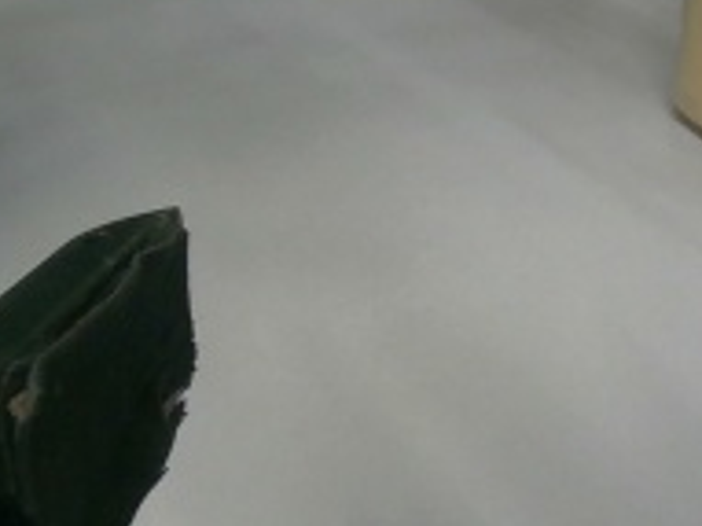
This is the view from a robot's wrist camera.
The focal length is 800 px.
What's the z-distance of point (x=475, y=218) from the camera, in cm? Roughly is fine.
27 cm

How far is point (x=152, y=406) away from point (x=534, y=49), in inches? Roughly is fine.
12 in

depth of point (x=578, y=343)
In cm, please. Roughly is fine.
23 cm

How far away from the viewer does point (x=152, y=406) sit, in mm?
87 mm

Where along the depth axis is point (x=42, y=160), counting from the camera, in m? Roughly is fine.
0.33 m

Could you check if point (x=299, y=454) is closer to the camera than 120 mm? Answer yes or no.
no

